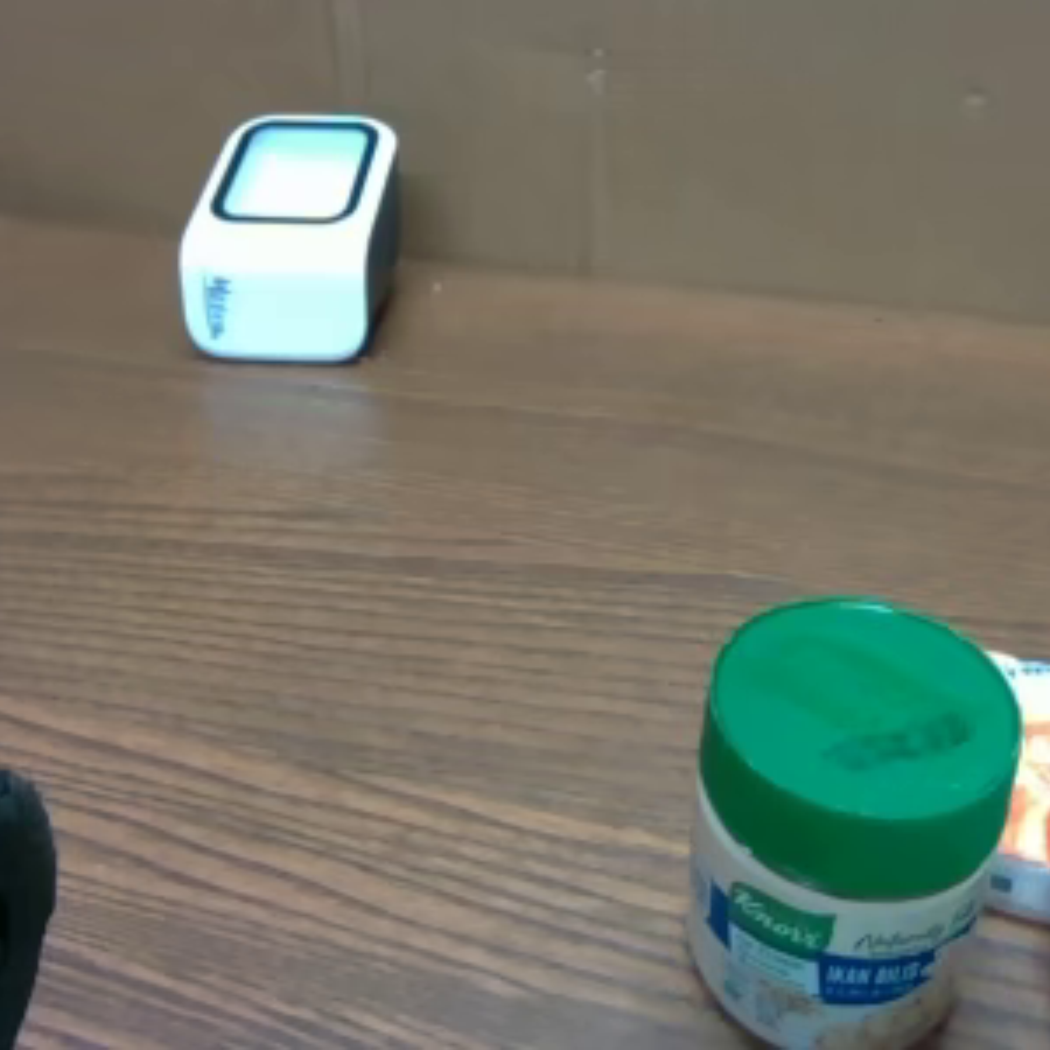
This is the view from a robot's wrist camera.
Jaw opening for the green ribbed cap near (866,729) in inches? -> 2.4 inches
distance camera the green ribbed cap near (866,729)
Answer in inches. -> 9.0 inches
